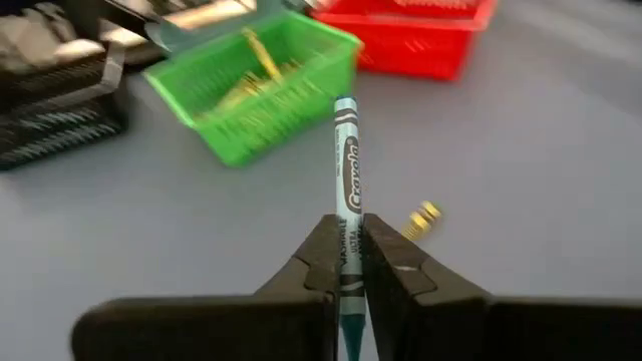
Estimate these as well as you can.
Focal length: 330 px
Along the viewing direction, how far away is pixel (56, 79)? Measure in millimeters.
Somewhere near 362 mm.

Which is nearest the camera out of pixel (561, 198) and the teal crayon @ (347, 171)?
The teal crayon @ (347, 171).

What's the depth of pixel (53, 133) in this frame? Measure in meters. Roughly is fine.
Approximately 0.30 m.

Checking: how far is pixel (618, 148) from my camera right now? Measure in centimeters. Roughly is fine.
Approximately 22 cm.

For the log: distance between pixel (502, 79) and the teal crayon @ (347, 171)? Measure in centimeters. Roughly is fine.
Roughly 25 cm in a straight line.

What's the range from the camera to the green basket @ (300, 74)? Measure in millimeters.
I'd estimate 242 mm.

